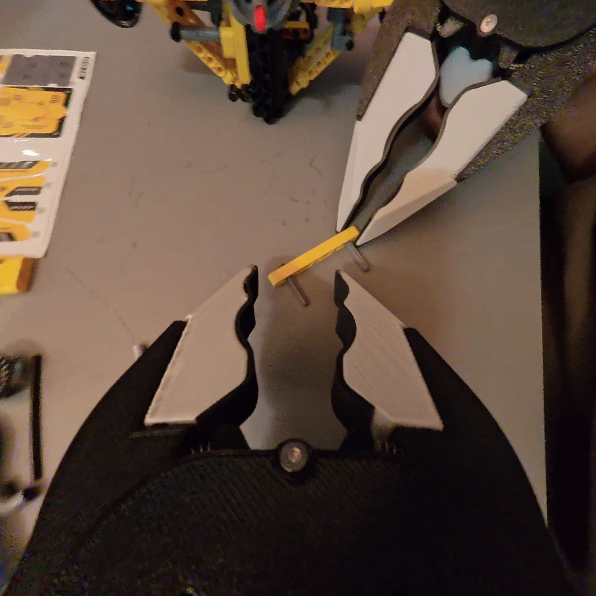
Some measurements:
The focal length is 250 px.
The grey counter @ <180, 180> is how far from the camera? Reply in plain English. Around 18.5 centimetres.
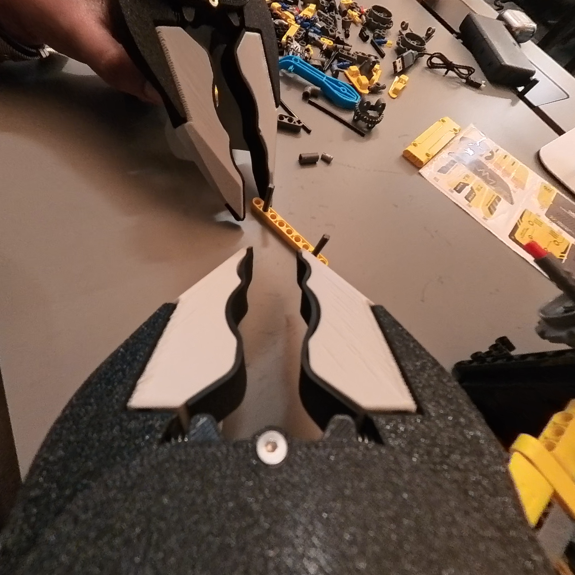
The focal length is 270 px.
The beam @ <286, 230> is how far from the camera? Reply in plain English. Around 19.0 centimetres.
